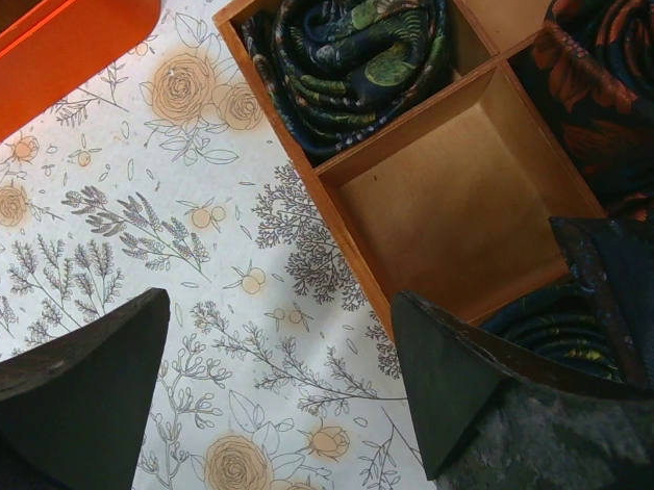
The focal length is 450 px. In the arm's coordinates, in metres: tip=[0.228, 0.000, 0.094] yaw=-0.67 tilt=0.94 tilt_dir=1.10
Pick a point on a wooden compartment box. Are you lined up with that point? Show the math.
Wooden compartment box: pixel (437, 198)
Spot straight below the gripper: (327, 287)
Error right in the image ≈ 0.056 m
Error up in the image ≈ 0.044 m
Image right, in the arm's axes = (cos(yaw), sin(yaw)) = (cos(-0.67), sin(-0.67)) = (0.784, -0.621)
Image up, in the arm's axes = (-sin(yaw), cos(yaw)) = (0.621, 0.784)
Move = error right · image right + error up · image up = 0.056 · (0.784, -0.621) + 0.044 · (0.621, 0.784) = (0.071, 0.000) m
Goal = tip + move = (0.228, 0.000) + (0.071, 0.000) = (0.299, 0.000) m
Length of the move = √(0.071² + 0.000²) = 0.071 m
Lined up (within 0.02 m)? 0.071 ≥ 0.02, so no
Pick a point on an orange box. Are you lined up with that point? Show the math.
Orange box: pixel (84, 26)
Spot straight below the gripper: (327, 287)
Error right in the image ≈ -0.124 m
Error up in the image ≈ 0.142 m
Image right, in the arm's axes = (cos(yaw), sin(yaw)) = (cos(-0.67), sin(-0.67)) = (0.784, -0.621)
Image up, in the arm's axes = (-sin(yaw), cos(yaw)) = (0.621, 0.784)
Move = error right · image right + error up · image up = -0.124 · (0.784, -0.621) + 0.142 · (0.621, 0.784) = (-0.009, 0.188) m
Goal = tip + move = (0.228, 0.000) + (-0.009, 0.188) = (0.219, 0.188) m
Length of the move = √((-0.009)² + 0.188²) = 0.188 m
Lined up (within 0.02 m)? 0.188 ≥ 0.02, so no
